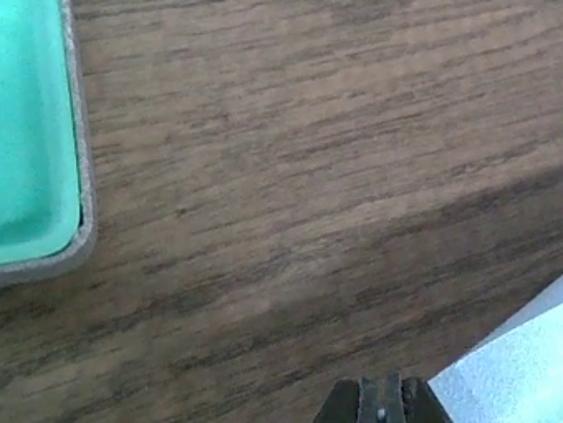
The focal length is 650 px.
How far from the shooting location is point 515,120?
15.8cm

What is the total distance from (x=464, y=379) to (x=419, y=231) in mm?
34

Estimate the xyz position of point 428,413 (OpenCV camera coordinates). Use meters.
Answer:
(0.018, 0.025, 0.079)

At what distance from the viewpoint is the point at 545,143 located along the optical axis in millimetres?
158

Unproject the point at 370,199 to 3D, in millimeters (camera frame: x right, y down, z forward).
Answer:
(20, -3, 148)

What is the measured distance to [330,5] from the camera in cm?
15.9

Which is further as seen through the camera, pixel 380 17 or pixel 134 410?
pixel 380 17

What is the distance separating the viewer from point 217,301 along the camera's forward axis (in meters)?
0.14

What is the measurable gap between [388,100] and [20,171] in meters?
0.08

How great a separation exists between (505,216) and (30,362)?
0.11 m

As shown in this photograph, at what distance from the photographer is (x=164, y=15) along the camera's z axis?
15.2 cm

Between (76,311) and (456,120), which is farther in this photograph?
(456,120)

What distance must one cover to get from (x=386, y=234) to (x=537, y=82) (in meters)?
0.06

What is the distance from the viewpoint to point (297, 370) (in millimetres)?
137

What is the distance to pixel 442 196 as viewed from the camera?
151 millimetres

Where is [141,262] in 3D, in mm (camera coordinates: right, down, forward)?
(-28, 10, 138)

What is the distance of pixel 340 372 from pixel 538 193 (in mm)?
66

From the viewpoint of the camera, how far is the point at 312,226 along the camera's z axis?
0.476 feet

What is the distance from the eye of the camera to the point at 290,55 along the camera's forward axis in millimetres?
154

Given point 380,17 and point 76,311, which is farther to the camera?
point 380,17

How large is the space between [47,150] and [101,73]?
0.02 meters
